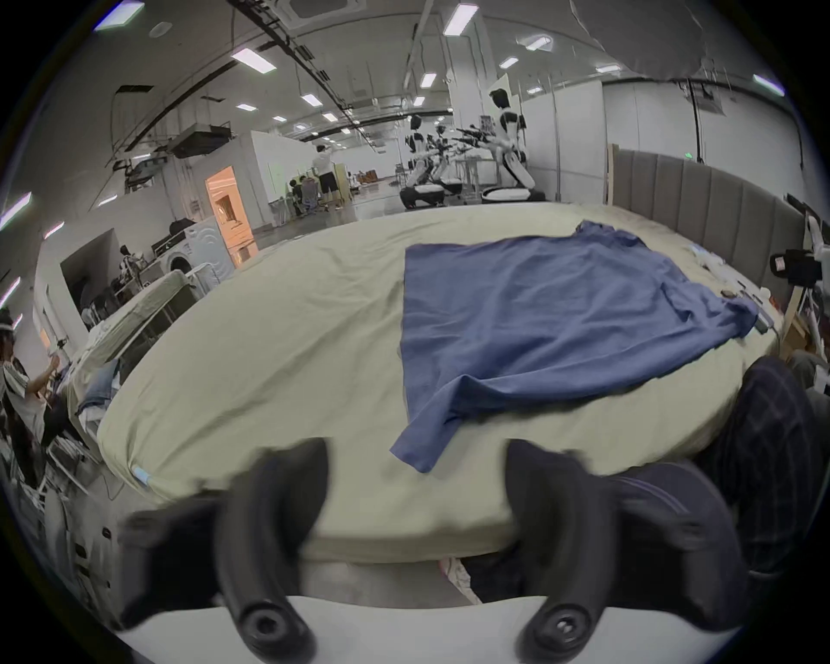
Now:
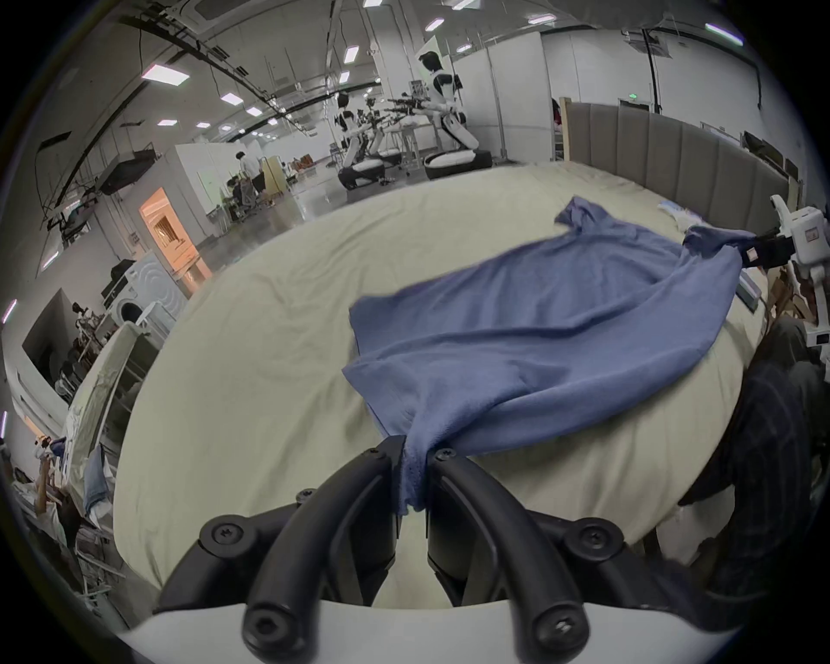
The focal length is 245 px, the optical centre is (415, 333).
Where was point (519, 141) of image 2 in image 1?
[574, 187]
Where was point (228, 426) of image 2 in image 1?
[266, 331]
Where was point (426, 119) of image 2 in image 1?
[489, 154]
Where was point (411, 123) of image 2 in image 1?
[475, 156]
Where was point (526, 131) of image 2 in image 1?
[581, 178]
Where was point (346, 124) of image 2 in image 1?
[415, 146]
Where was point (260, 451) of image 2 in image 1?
[292, 345]
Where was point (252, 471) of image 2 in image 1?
[278, 359]
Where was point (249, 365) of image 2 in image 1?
[300, 295]
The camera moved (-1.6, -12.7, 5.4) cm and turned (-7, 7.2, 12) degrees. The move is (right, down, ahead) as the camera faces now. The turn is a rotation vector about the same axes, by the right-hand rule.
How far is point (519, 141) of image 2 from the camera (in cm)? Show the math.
Match in image 1: (574, 187)
Lens distortion: too large to triangulate
Depth by eye ≈ 234.0 cm
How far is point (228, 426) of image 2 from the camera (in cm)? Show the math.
Match in image 1: (266, 331)
Lens distortion: too large to triangulate
Depth by eye ≈ 27.8 cm
